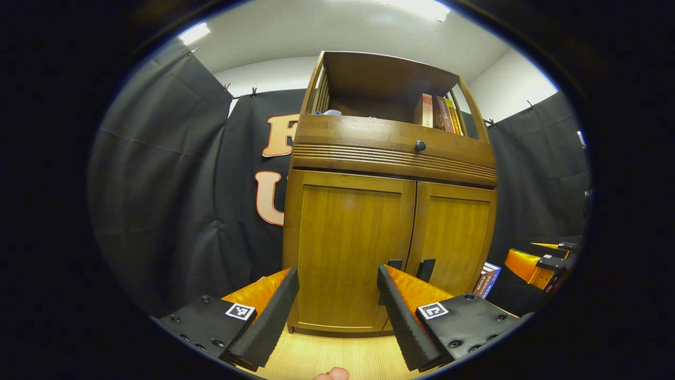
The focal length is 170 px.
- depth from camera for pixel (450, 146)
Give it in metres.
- about 0.347 m
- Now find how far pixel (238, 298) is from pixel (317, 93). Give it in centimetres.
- about 62.9 cm
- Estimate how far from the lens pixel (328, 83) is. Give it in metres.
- about 0.646 m
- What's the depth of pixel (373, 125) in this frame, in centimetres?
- about 36.8 cm
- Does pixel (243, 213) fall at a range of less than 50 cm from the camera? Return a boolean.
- false
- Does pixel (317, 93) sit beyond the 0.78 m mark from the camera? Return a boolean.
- false
